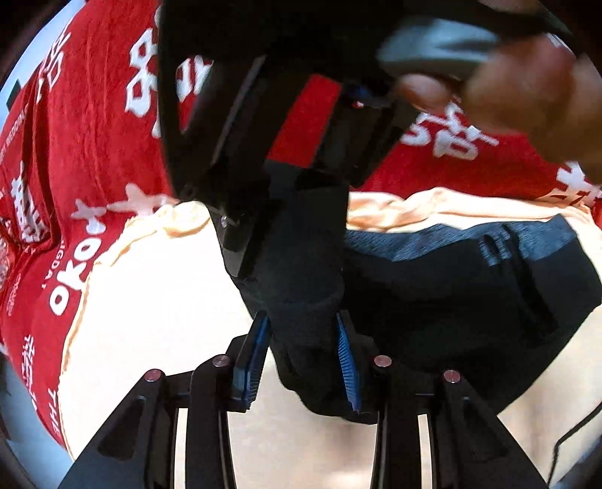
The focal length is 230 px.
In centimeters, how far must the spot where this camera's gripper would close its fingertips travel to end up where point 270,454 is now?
15.0

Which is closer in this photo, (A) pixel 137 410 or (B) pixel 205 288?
(A) pixel 137 410

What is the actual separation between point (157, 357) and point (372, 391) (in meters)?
0.24

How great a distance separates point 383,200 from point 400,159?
0.205ft

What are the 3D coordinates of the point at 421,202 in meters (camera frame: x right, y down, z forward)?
(0.164, -0.074, 0.284)

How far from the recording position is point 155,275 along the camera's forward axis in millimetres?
270

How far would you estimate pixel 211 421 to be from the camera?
0.05m

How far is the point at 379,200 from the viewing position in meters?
0.29

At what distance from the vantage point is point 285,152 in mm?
275

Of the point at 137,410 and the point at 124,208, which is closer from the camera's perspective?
the point at 137,410

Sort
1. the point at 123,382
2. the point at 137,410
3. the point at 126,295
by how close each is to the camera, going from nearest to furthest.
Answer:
the point at 137,410, the point at 123,382, the point at 126,295

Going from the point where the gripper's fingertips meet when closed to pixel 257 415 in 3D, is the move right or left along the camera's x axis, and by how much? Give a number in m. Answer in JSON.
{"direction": "left", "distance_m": 0.041}

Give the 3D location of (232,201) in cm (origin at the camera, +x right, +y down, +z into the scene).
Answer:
(-2.4, -1.9, 7.7)

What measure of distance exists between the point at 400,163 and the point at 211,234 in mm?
273

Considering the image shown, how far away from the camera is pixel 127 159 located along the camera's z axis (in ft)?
0.84

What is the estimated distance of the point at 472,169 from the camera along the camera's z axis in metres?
0.26

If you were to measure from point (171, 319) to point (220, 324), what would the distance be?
6.6cm

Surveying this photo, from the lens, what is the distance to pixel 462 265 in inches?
7.27

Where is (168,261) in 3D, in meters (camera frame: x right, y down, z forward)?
(-0.183, 0.008, 0.280)

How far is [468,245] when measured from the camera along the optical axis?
19.8cm

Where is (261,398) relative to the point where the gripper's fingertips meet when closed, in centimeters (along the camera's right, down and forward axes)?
(-3.8, 9.8, 5.5)

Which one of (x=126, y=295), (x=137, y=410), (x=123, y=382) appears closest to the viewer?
(x=137, y=410)

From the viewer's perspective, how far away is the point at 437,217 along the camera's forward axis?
0.28 meters

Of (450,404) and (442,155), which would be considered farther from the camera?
(442,155)

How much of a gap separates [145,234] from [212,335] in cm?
22.3

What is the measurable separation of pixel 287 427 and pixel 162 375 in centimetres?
15.6

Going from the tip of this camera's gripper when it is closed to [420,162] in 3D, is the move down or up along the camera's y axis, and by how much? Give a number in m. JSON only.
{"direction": "up", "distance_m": 0.160}
